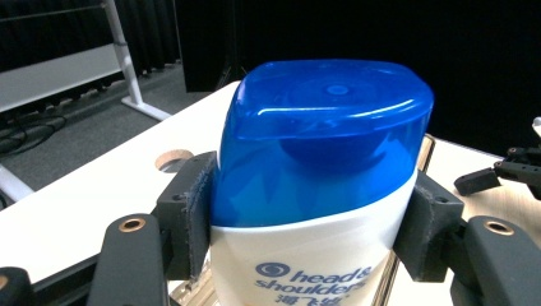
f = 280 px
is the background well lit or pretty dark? the background is mostly dark, while the table in front is very bright.
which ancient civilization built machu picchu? the inca built machu picchu in the 15th century.
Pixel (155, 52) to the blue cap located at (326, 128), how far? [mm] 2262 millimetres.
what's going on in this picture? a robot gripper is holding a white head & shoulders bottle with a blue cap over a light-coloured table, with a dark curtain and grey floor behind.
